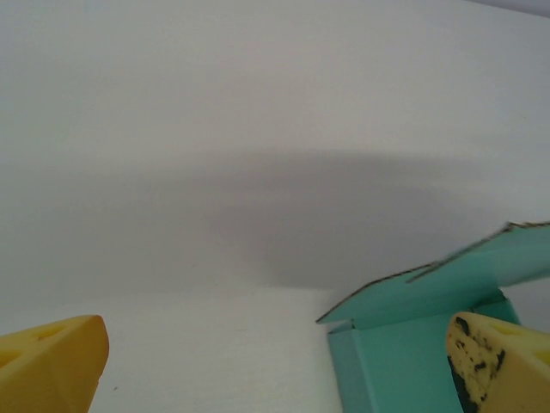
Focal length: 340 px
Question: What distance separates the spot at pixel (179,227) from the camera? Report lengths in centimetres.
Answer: about 26.9 centimetres

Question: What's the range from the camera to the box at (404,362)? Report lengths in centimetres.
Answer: about 27.0 centimetres

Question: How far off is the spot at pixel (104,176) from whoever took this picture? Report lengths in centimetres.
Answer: about 26.9 centimetres

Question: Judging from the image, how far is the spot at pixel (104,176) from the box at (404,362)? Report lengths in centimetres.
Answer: about 28.4 centimetres

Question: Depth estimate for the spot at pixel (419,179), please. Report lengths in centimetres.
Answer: about 35.8 centimetres

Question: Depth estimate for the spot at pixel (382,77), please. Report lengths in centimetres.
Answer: about 41.2 centimetres

